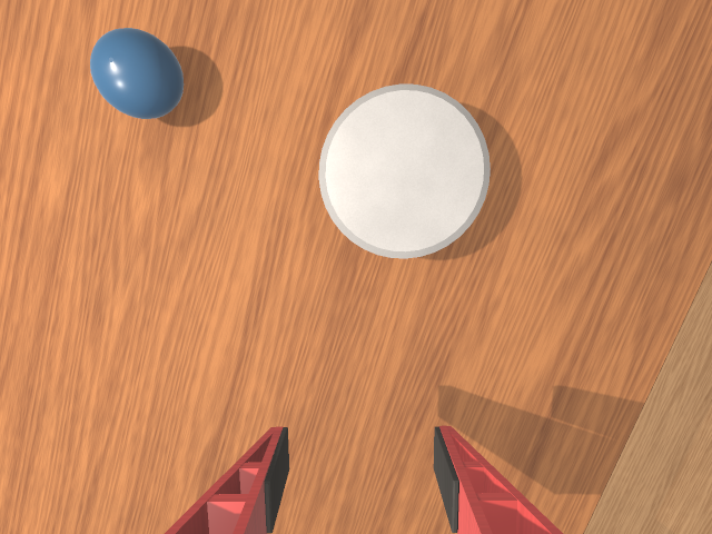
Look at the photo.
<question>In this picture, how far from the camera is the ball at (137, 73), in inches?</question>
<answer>around 7.3 inches</answer>
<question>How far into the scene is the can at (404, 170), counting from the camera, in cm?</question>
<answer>around 18.8 centimeters</answer>
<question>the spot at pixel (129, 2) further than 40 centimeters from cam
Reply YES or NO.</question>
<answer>NO</answer>
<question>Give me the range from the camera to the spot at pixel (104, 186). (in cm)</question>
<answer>around 23.5 centimeters</answer>
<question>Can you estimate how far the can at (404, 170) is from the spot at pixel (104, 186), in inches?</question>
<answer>around 7.2 inches</answer>
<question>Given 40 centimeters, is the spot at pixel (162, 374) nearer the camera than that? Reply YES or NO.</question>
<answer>YES</answer>
